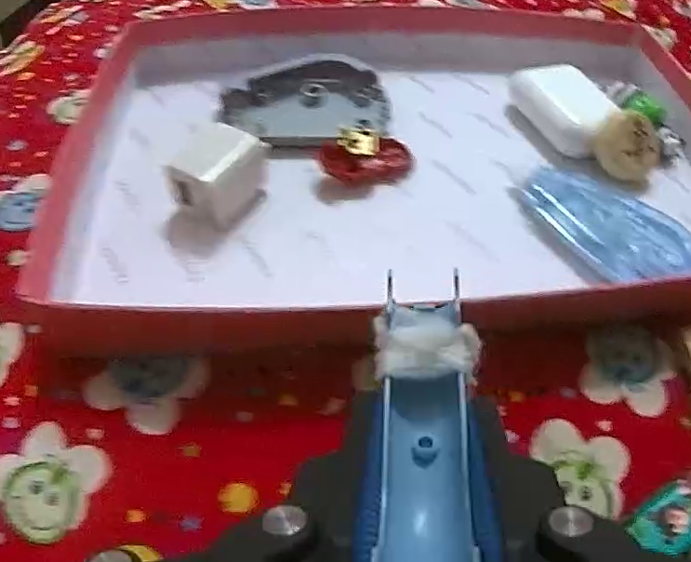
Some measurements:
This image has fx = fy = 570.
[INFO] distance from camera to the white adapter at (558, 109): 9.0 inches
[INFO] nearer the camera, the white charger cube at (214, 179) or the red box at (256, 323): the red box
[INFO] the wooden chess disc at (628, 146) range from camera: 8.4 inches
[INFO] extra depth of point (651, 106) over point (330, 420): 2.6 inches
[INFO] point (124, 445) camera depth: 6.3 inches
